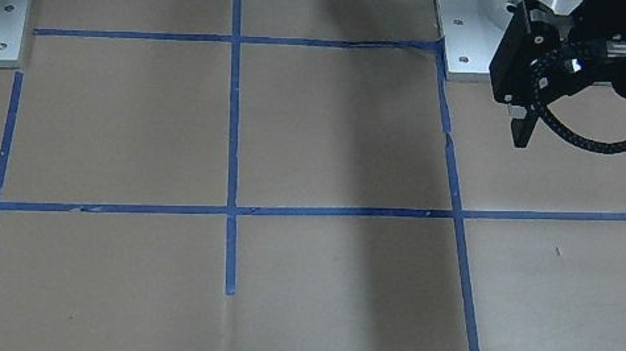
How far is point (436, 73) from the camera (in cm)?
108.5
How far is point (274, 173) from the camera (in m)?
0.996
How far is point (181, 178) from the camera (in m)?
0.990
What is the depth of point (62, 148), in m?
0.999
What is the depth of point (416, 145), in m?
1.028
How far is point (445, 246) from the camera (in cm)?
95.6
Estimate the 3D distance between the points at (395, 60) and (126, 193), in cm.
35.9
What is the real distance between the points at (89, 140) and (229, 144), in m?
0.153
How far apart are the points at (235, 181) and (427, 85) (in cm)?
25.9
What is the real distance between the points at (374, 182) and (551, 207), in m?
0.192
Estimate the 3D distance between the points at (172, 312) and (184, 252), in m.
0.072
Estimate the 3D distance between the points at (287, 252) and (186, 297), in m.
0.114
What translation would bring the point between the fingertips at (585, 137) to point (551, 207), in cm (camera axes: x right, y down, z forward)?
8.0, 1.4, 37.8
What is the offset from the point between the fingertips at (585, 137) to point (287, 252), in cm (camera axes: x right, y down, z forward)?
-20.4, 6.4, 33.6
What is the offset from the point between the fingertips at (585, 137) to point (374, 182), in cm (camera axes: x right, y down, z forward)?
-11.0, -1.4, 38.5
